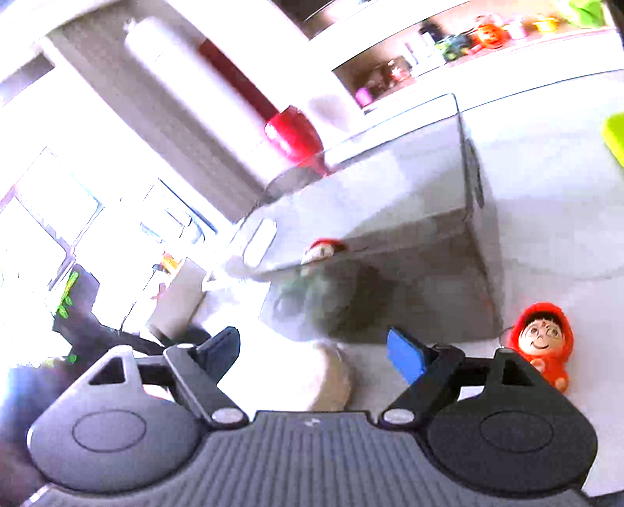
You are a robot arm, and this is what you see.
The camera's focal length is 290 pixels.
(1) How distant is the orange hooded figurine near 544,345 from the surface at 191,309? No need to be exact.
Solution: 727 millimetres.
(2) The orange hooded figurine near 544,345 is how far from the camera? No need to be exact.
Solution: 154 millimetres.
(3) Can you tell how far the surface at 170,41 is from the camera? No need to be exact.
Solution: 1384 millimetres.
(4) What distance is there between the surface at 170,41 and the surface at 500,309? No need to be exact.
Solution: 2271 millimetres.
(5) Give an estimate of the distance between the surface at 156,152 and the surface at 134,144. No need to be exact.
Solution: 166 millimetres.
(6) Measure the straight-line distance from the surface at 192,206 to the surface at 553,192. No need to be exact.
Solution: 2054 millimetres.
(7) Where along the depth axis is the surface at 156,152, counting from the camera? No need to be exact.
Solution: 1610 millimetres.
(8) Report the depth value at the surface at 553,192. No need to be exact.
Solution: 249 millimetres.
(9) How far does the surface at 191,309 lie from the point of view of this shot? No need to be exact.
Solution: 701 millimetres.
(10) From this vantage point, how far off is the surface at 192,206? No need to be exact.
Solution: 1924 millimetres.
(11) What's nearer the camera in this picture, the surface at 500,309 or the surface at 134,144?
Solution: The surface at 500,309.
